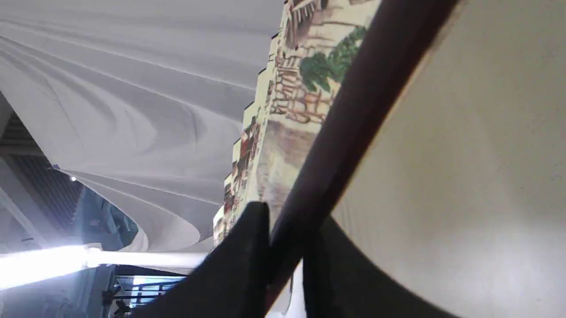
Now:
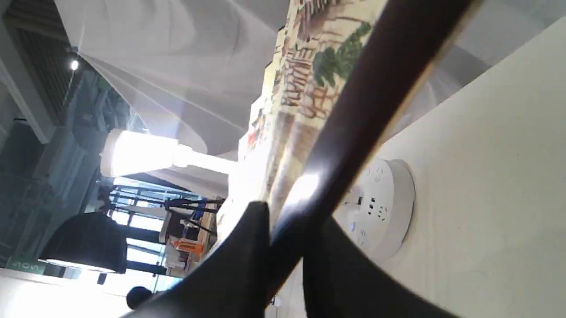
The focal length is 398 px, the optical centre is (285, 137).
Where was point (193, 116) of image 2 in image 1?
[177, 204]
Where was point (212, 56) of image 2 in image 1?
[177, 147]
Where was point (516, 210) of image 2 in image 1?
hidden
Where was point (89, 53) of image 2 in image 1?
[69, 168]
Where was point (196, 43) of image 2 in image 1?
[160, 139]
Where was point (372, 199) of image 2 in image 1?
hidden
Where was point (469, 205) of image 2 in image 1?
hidden
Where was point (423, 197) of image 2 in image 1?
hidden
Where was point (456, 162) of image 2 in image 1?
hidden
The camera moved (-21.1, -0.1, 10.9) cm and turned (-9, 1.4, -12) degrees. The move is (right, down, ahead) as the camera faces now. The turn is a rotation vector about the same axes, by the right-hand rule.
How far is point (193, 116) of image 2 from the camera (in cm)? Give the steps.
Match in image 1: (177, 204)
Lens distortion: small
Corrected for the turn = (177, 204) rotated by (9, -1.4, 12) degrees = (163, 117)
Parallax in x = 163 - 193 = -30 px
Pixels from centre = 163 - 285 = -122 px
Depth = (focal length * move right - pixels from centre * move ahead) / parallax = (398 * (-21.1) - (-122) * 10.9) / (-30) = (-8397.8 - (-1329.8)) / (-30) = -7068 / (-30) = 235.6 cm
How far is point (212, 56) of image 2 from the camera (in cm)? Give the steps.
Match in image 1: (177, 147)
Lens distortion: small
Corrected for the turn = (177, 147) rotated by (9, -1.4, 12) degrees = (172, 60)
Parallax in x = 172 - 212 = -40 px
Pixels from centre = 172 - 285 = -113 px
Depth = (focal length * move right - pixels from centre * move ahead) / parallax = (398 * (-21.1) - (-113) * 10.9) / (-40) = (-8397.8 - (-1231.7)) / (-40) = -7166.1 / (-40) = 179.2 cm
